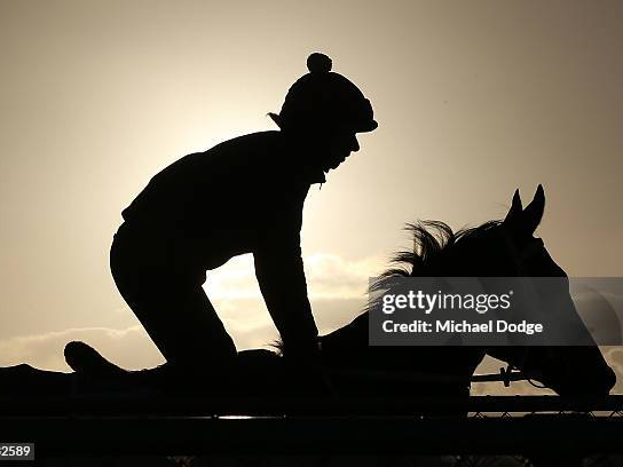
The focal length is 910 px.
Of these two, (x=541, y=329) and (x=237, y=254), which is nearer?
(x=237, y=254)

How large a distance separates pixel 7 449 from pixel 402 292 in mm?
4284

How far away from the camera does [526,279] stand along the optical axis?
264 inches

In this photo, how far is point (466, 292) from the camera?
6.53 m

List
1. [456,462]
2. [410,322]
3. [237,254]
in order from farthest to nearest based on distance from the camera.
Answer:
[410,322] > [237,254] > [456,462]

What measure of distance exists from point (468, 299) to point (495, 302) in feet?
0.61

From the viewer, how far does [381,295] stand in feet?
22.1

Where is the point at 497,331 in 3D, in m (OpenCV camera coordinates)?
(1.36, 0.72, 6.63)

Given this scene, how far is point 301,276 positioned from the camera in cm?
518

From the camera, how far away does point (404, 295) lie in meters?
6.65

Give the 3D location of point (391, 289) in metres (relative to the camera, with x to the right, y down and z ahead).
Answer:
(0.59, 0.41, 6.76)

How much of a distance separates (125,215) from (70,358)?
95 cm

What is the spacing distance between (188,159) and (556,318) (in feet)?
10.1

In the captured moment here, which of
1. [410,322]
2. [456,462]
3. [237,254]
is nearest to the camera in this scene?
[456,462]

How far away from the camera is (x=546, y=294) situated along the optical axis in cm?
672

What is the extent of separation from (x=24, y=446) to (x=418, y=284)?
4450 millimetres

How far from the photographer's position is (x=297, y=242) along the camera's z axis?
525cm

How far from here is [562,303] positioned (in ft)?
22.1

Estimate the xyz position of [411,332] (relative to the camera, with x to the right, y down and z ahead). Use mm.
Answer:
(710, 702, 6427)

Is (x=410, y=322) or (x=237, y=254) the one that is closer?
(x=237, y=254)

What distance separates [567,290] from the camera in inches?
269

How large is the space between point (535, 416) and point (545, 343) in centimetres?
394
